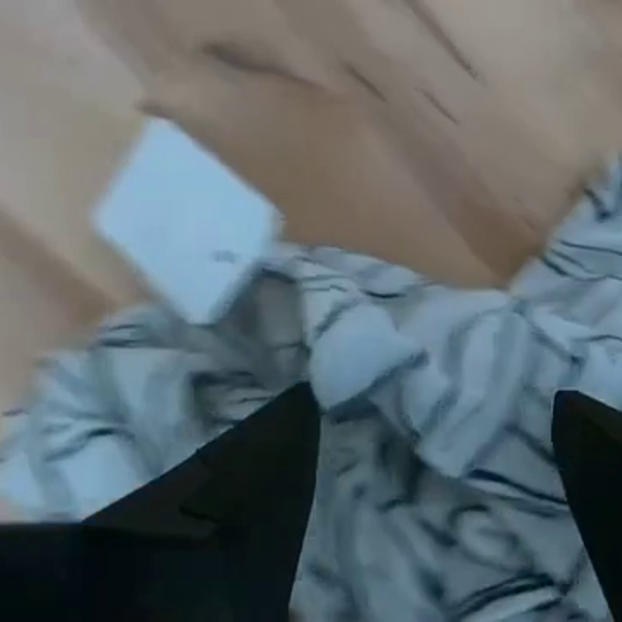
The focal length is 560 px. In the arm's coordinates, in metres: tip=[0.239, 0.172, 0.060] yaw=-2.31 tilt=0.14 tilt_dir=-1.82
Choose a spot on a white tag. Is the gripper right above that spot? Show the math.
White tag: pixel (187, 218)
Going straight down, the gripper lands at: (441, 408)
Offset right in the image: about -0.054 m
Offset up in the image: about 0.032 m
Image right, in the arm's axes = (cos(yaw), sin(yaw)) = (cos(-2.31), sin(-2.31)) = (-0.674, -0.739)
Image up, in the arm's axes = (-sin(yaw), cos(yaw)) = (0.739, -0.674)
Move = offset right * image right + offset up * image up = -0.054 * (-0.674, -0.739) + 0.032 * (0.739, -0.674) = (0.060, 0.018) m
New position = tip + move = (0.239, 0.172) + (0.060, 0.018) = (0.299, 0.190) m
Distance to move = sqrt(0.060^2 + 0.018^2) = 0.063 m
Lined up (within 0.02 m)? 0.063 >= 0.02, so no
